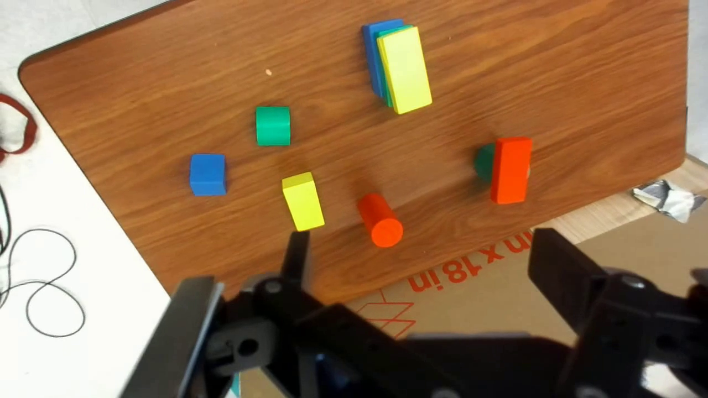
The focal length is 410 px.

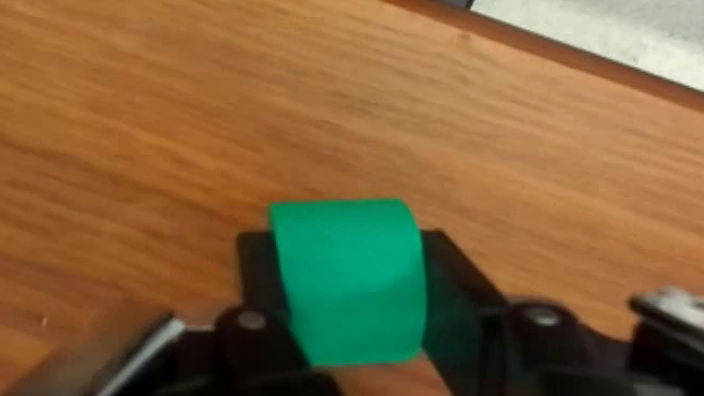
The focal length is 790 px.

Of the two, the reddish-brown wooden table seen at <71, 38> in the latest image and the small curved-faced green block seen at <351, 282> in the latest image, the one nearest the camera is the small curved-faced green block.
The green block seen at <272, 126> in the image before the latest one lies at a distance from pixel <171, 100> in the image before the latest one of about 8.9 centimetres.
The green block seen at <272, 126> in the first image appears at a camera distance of 34.7 centimetres.
